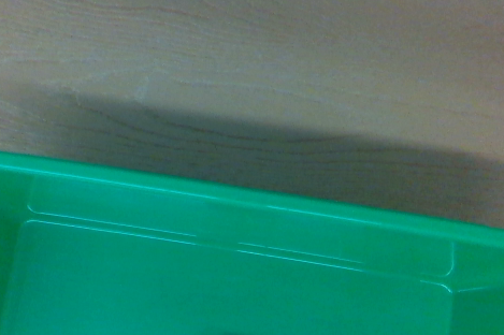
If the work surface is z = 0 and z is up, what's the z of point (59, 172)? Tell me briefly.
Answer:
Measured up from the work surface, point (59, 172) is at 13.4 centimeters.
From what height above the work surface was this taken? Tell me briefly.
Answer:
The lens's height over the work surface is 52.3 centimeters.
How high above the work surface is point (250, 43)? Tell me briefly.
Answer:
Measured up from the work surface, point (250, 43) is at 0.0 centimeters.
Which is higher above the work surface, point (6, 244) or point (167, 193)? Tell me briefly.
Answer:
The one that's higher is point (167, 193).
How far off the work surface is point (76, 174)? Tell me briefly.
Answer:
Measured up from the work surface, point (76, 174) is at 13.3 centimeters.
